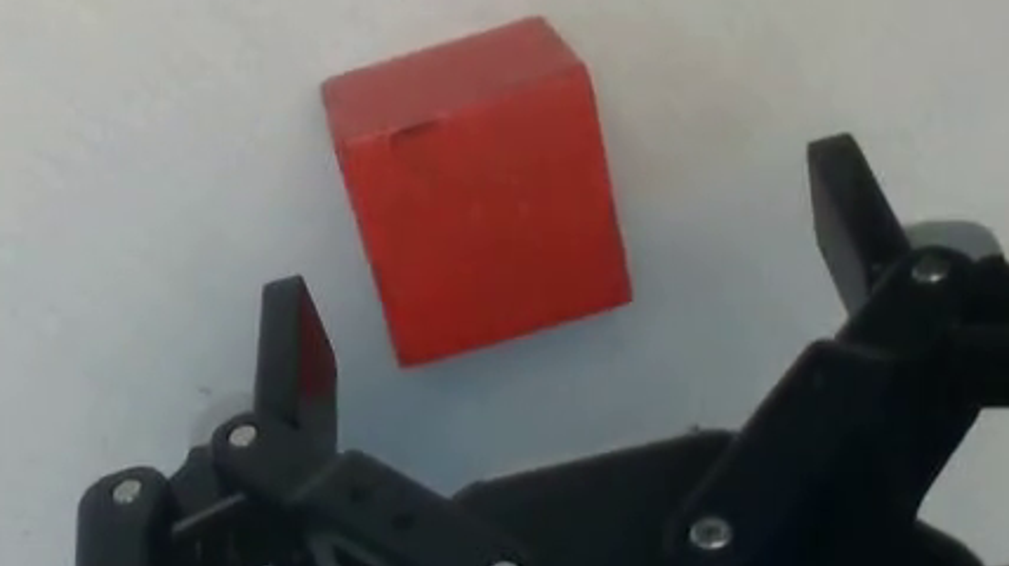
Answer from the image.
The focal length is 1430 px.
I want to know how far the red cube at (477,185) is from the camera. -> 27.5 cm.
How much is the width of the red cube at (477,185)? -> I'd say 4.9 cm.
